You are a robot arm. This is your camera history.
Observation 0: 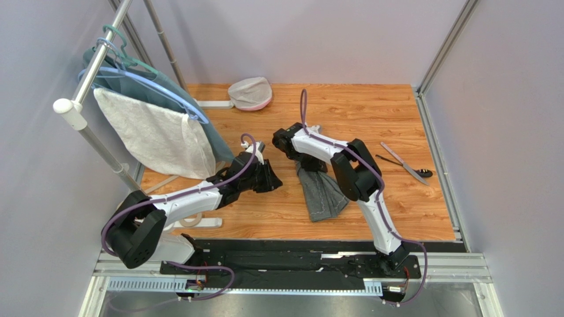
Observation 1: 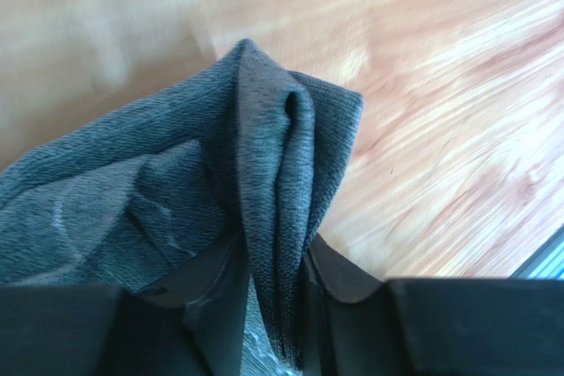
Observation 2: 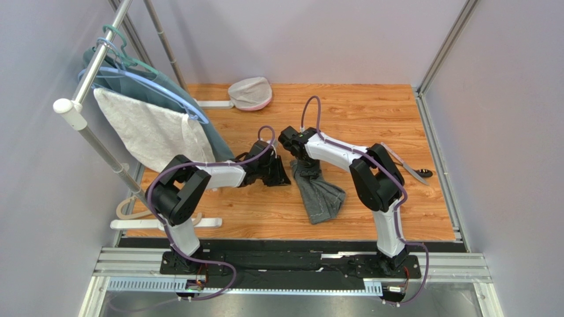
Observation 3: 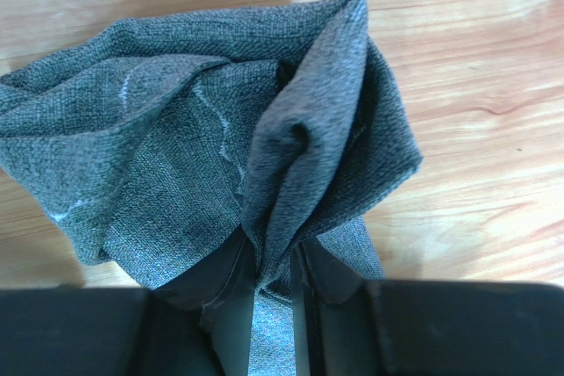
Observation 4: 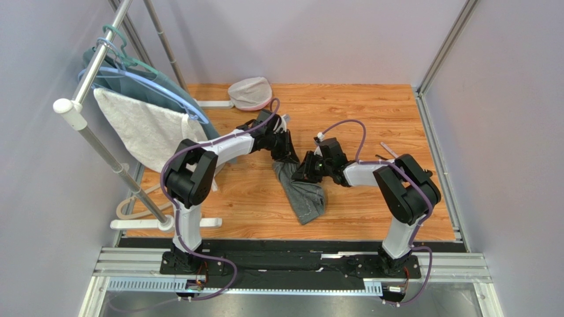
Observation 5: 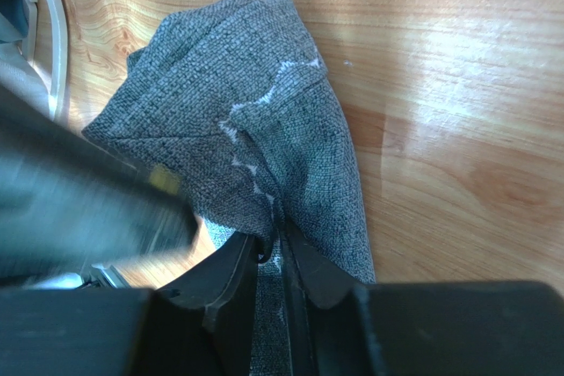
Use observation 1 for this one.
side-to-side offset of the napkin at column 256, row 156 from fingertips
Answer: Left by 0.004 m.
